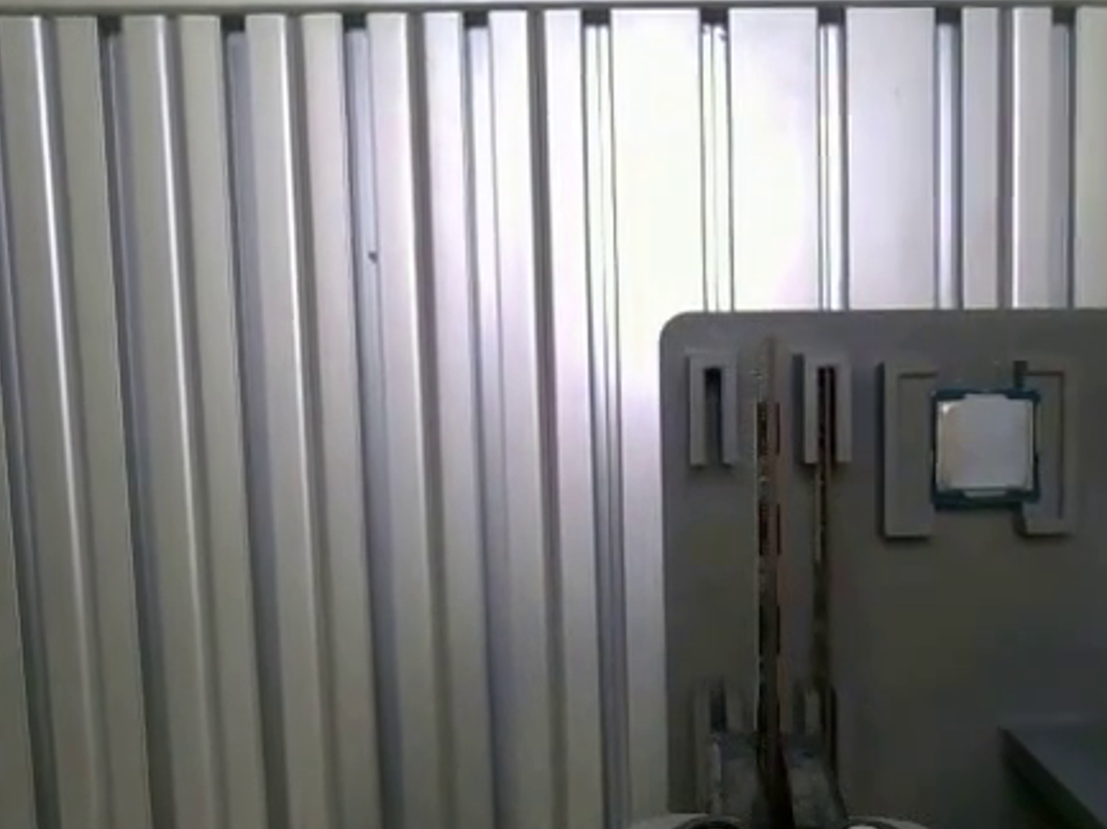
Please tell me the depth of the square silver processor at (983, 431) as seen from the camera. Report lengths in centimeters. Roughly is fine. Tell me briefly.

Somewhere near 33 centimetres.

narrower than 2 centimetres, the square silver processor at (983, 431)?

No

